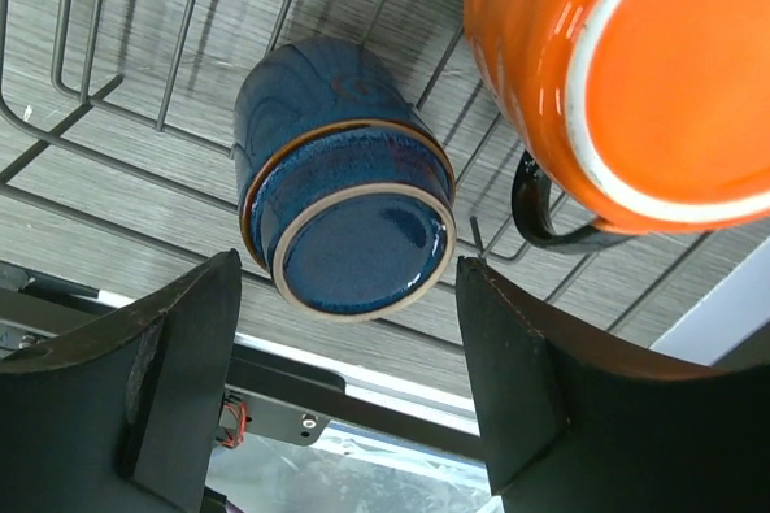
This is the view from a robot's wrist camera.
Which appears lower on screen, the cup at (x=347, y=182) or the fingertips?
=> The fingertips.
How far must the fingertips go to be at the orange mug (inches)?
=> Approx. 3.7 in.
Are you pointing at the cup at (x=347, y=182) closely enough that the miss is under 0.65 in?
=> No.
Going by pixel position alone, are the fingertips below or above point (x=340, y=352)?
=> Above.
